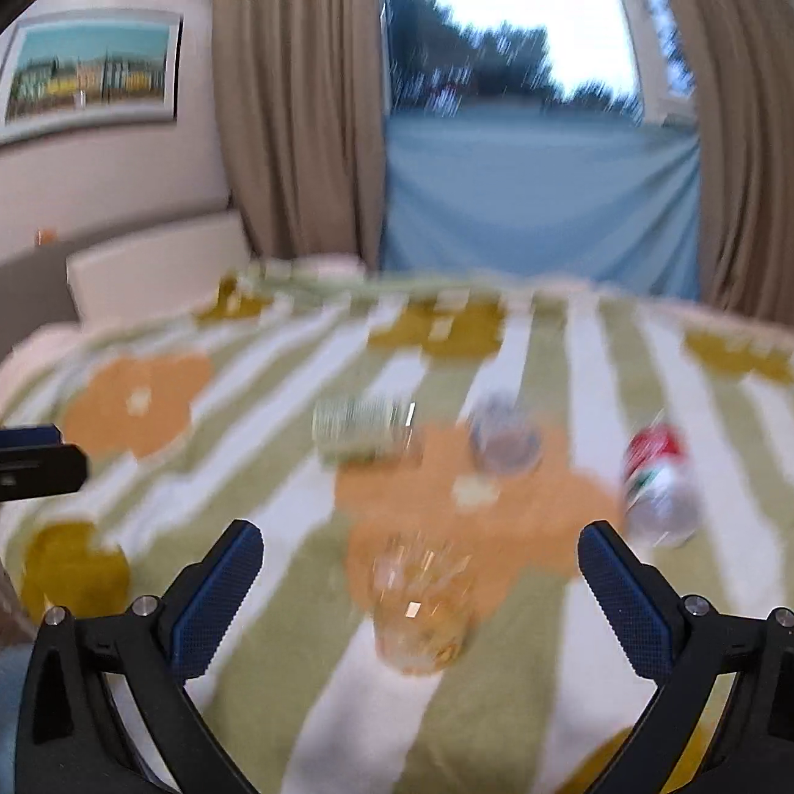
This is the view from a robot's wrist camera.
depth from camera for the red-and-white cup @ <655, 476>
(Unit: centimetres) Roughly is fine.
approx. 25 cm
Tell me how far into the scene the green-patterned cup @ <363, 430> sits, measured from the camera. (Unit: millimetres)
approx. 364 mm
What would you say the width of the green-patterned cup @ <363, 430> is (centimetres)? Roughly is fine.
approx. 7 cm
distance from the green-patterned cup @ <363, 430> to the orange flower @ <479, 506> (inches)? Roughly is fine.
approx. 5 in
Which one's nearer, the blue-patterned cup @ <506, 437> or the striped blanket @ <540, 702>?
the striped blanket
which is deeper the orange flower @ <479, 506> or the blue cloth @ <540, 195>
the blue cloth
